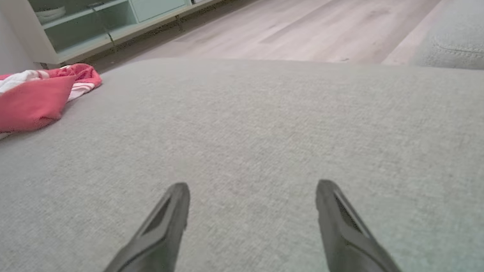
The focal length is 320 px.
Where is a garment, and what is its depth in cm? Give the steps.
Position in the image: (2, 105)
Opposite edges: (4, 75), (25, 131)
Apparent size = sqrt((25 - 4)^2 + (131 - 75)^2) = 60 px
Real size: about 6.2 cm
Depth = focal length * real size / apparent size = 320 * 6.2 / 60 = 33.1 cm
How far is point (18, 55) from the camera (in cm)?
179.8
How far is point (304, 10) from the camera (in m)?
2.078
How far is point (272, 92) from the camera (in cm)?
26.3
